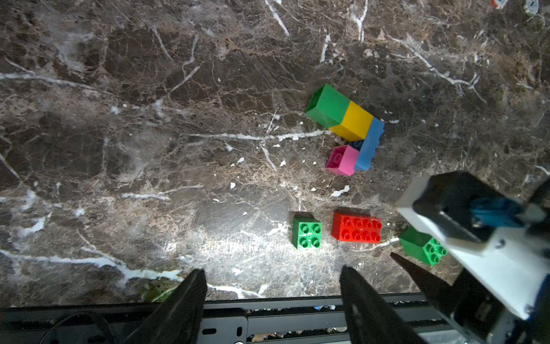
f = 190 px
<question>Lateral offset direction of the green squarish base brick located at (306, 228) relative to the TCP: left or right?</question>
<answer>Easy: right.</answer>
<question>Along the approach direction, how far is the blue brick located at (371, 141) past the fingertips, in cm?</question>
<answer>Looks like 17.0 cm.</answer>
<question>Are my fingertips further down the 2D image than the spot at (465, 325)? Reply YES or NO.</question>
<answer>NO.</answer>
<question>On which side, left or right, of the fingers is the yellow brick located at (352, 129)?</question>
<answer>That's right.</answer>
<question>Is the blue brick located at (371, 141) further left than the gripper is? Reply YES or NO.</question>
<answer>NO</answer>
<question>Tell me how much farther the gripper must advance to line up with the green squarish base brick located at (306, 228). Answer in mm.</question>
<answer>That'd be 117 mm.</answer>
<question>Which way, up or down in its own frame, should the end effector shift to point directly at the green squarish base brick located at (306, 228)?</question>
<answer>It's down.</answer>
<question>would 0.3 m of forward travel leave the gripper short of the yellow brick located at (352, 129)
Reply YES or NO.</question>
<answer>NO</answer>
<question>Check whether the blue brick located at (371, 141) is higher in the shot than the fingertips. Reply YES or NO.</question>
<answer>YES.</answer>
